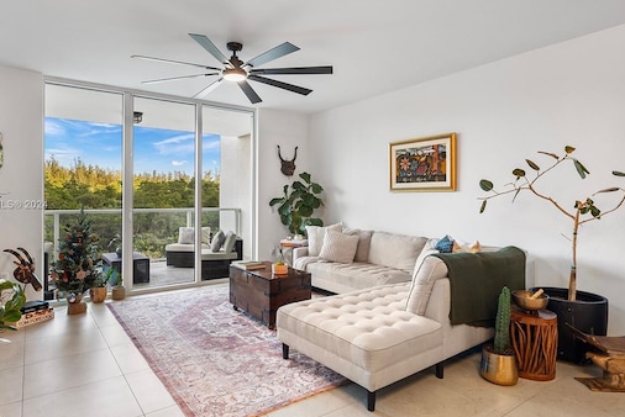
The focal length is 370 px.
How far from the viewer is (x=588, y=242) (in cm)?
343

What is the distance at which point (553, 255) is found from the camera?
3628 mm

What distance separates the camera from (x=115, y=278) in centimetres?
479

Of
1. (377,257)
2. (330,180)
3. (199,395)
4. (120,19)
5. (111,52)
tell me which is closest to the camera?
(199,395)

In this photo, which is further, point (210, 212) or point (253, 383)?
point (210, 212)

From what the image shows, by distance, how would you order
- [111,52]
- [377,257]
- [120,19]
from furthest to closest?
[377,257] > [111,52] > [120,19]

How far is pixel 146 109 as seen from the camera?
5034mm

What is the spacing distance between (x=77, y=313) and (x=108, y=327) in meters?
0.66

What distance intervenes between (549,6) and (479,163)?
5.41 ft

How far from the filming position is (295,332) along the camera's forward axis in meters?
2.80

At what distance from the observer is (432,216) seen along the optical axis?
15.4ft

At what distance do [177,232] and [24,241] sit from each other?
1.88 m

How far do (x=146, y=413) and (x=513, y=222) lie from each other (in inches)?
143

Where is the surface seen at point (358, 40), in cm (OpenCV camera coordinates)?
(41, -154, 343)

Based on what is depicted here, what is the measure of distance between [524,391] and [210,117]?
494 centimetres

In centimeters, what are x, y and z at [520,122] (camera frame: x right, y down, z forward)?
(205, -85, 388)

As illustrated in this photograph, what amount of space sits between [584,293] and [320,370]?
7.69 feet

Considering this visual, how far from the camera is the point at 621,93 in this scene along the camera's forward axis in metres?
3.26

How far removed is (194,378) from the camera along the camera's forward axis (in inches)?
105

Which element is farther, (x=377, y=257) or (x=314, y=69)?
(x=377, y=257)

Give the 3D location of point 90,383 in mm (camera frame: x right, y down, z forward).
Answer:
(-1576, 1239, 2551)

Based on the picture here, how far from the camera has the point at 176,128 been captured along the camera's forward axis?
526cm

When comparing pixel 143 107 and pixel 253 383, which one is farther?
pixel 143 107
